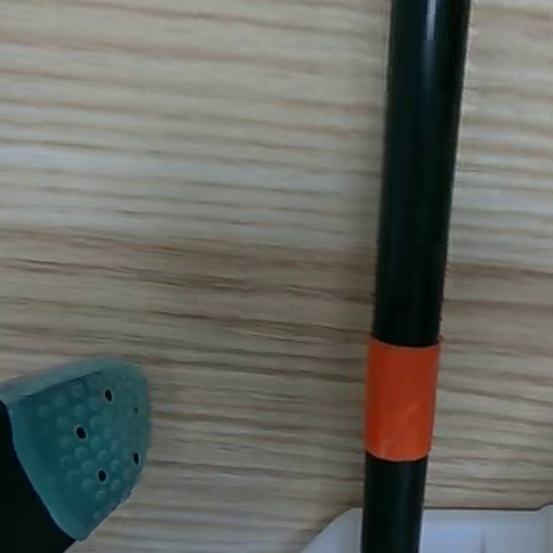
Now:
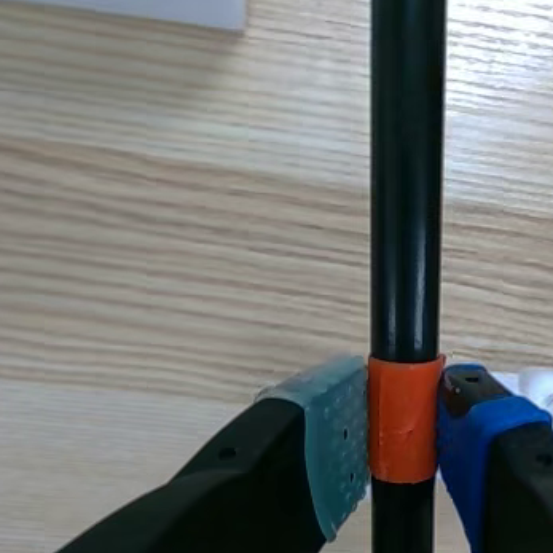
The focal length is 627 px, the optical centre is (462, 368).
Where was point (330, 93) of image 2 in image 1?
[212, 68]
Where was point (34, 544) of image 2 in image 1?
out of view
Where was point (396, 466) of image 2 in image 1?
moved
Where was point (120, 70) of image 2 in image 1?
out of view
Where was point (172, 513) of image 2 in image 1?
on the gripper
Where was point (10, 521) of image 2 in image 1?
out of view
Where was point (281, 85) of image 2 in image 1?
[109, 57]
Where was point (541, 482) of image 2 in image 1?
on the gripper
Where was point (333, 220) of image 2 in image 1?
[250, 306]
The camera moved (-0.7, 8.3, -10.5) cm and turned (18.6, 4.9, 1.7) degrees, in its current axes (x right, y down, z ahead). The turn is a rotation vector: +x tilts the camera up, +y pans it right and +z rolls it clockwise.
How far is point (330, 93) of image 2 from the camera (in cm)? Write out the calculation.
Same point in image 1: (212, 68)
Lens distortion: small
Corrected for the turn = (212, 68) rotated by (-18.6, -4.9, -1.7) degrees = (168, 293)
Parallax in y = 293 - 93 = 200 px
Pixels from centre = 293 - 368 = -75 px
Depth = (focal length · move down - pixels from centre · move ahead) / parallax = (627 · 8.3 - (-75) · (-10.5)) / 200 = (5204.1 - 787.5) / 200 = 4416.6 / 200 = 22.1 cm
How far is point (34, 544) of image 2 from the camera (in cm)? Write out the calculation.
Same point in image 1: out of view, so can't triangulate
Depth ≈ 22.1 cm
